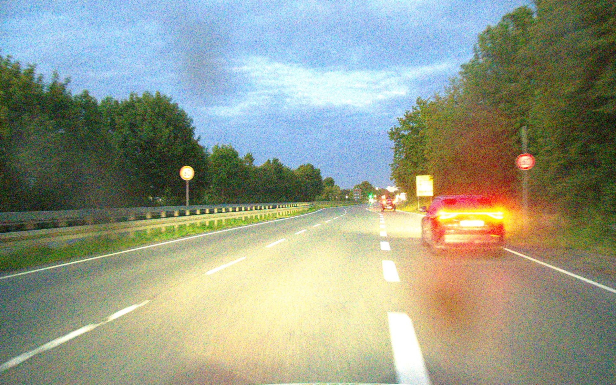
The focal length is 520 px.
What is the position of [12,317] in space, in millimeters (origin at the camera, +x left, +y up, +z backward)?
(3753, -1516, -6676)

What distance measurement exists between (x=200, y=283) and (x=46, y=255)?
614 centimetres

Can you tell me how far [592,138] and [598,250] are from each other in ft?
33.9

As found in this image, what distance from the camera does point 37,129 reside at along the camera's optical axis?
3616 cm

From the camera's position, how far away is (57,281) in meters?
9.67

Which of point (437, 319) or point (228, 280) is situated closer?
point (437, 319)

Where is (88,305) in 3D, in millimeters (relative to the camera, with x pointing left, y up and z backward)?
(3119, -1526, -7436)

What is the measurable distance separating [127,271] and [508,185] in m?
32.9

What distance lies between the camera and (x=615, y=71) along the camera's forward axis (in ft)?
45.3

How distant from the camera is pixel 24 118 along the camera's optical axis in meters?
37.6

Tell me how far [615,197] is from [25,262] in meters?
19.5

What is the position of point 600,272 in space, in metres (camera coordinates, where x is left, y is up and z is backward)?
(-6.02, -1.57, -10.66)

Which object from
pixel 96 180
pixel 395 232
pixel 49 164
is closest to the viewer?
pixel 395 232

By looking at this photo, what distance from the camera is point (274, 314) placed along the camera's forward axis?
6.81 metres

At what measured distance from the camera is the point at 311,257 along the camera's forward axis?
13414 mm

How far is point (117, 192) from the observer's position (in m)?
56.9

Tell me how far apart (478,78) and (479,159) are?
870 cm

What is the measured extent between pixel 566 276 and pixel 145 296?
775 cm

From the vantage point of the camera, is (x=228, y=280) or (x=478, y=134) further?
(x=478, y=134)

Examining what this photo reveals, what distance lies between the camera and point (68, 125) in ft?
134

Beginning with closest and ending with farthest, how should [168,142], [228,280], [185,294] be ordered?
[185,294] → [228,280] → [168,142]

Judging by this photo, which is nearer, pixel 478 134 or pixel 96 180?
pixel 478 134

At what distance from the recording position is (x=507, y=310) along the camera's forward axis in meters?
7.10
